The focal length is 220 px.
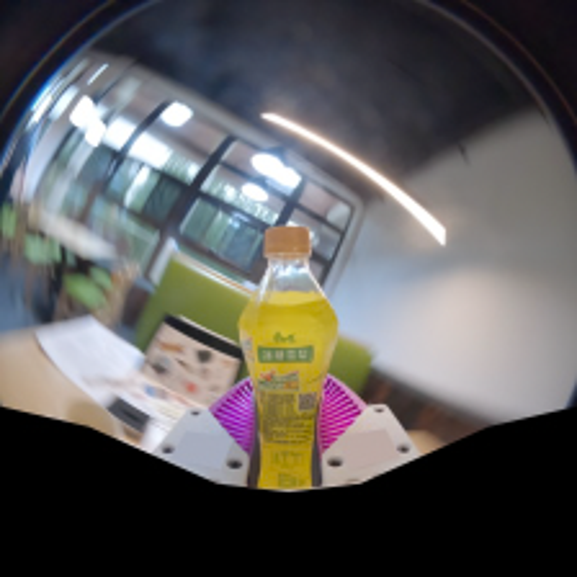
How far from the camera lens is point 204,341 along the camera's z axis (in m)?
0.535

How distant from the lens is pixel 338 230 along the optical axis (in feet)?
10.762

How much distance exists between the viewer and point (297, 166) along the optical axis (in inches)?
117.79

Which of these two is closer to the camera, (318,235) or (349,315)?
(349,315)

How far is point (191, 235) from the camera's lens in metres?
2.628

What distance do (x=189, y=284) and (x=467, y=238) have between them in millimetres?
1757

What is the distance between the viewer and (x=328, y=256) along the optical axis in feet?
10.586

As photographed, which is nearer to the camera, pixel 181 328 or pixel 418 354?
pixel 181 328

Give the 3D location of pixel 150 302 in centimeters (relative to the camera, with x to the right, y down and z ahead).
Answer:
(-69.6, 7.7, 96.9)

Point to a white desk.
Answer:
[37, 382]

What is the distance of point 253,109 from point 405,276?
2.709m

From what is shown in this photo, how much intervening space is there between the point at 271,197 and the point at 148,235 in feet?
5.814

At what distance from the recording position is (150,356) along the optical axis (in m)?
0.447

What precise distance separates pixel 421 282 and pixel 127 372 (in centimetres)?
176.0

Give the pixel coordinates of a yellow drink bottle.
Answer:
(289, 361)

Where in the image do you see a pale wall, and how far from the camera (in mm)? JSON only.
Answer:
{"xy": [452, 284], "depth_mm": 1183}

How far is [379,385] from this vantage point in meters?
1.185

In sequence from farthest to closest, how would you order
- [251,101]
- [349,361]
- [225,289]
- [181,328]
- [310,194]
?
[310,194]
[251,101]
[349,361]
[225,289]
[181,328]

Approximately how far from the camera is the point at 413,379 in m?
1.136

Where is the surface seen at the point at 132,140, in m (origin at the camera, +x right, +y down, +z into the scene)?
(-2.252, -2.104, 2.028)
